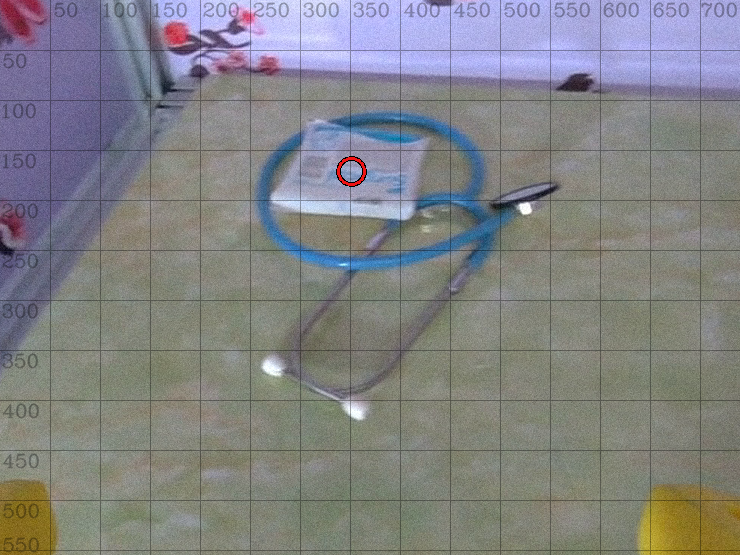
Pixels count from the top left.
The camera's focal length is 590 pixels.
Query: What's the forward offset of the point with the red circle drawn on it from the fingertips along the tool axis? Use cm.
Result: 34.3 cm from the fingertips.
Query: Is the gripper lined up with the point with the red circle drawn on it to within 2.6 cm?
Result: No
